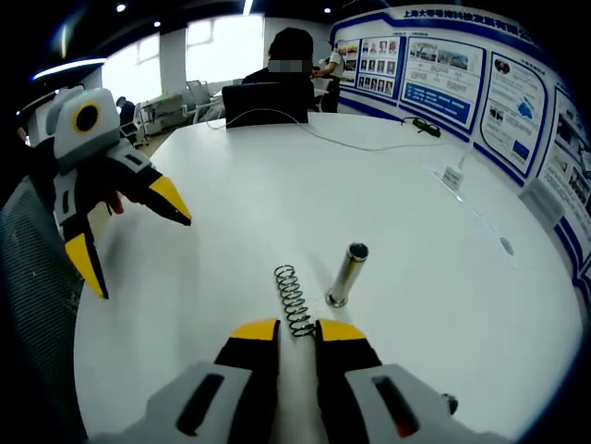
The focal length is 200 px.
Along the camera's viewing axis, the white table at (230, 212) is 20.2 centimeters out.
The picture puts the spring at (292, 293) at a depth of 14.0 centimeters.
Seen from the camera, the upright metal pin at (344, 274) lies at a depth of 10.7 centimeters.
Looking through the camera, the point at (446, 149) is about 52.4 centimeters away.
